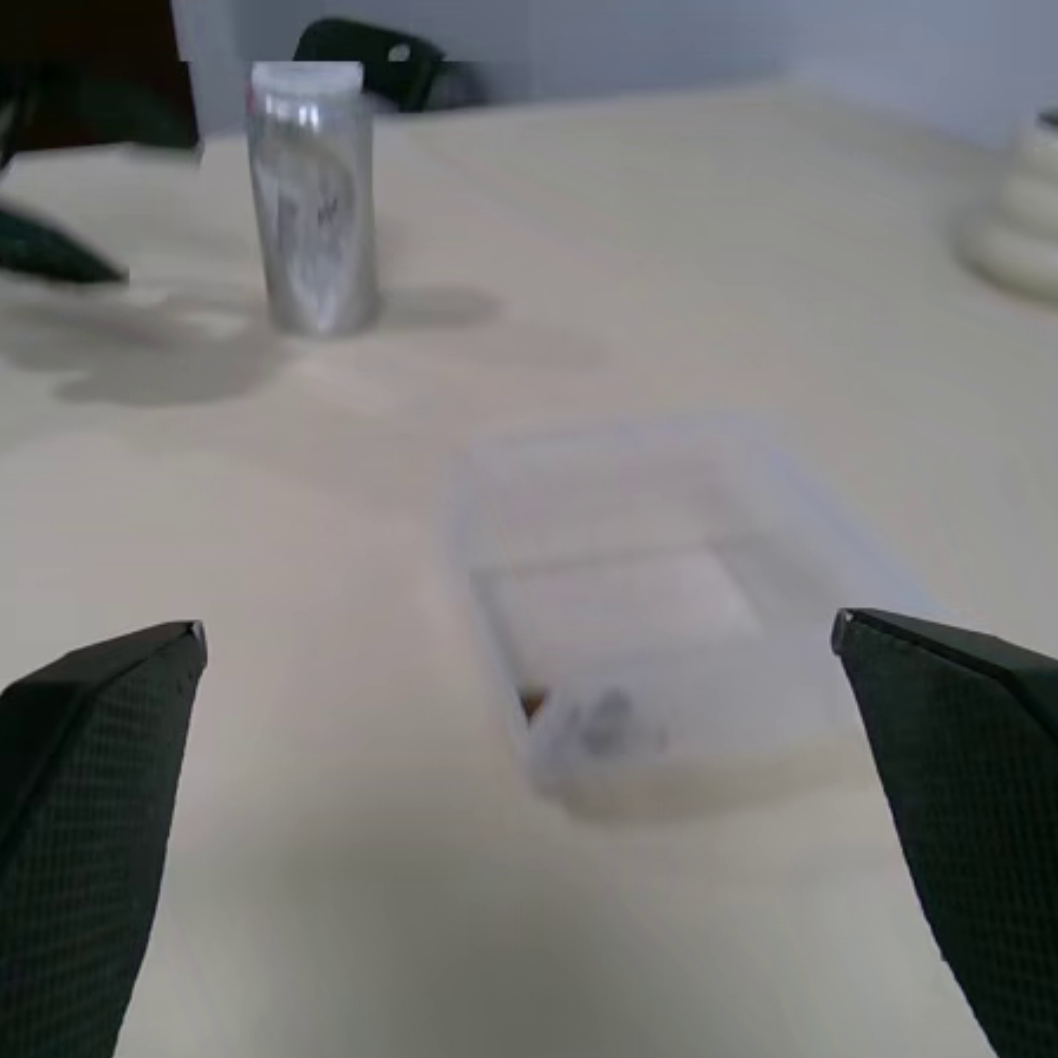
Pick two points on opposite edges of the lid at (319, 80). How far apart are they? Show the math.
Actual size ≈ 4.3 cm
Edge pixels: (253, 80), (361, 80)
Size in pixels = 361 − 253 = 108 px
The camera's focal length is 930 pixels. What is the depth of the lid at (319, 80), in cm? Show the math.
Distance from the camera = focal length × actual size / size in pixels = 930 × 4.3 / 108 = 37.0 cm
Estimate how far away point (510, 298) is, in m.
0.456
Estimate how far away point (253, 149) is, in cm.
38.2
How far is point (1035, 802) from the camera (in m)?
0.069
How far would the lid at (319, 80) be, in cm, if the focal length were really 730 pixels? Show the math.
Distance from the camera = focal length × actual size / size in pixels = 730 × 4.3 / 108 = 29.1 cm
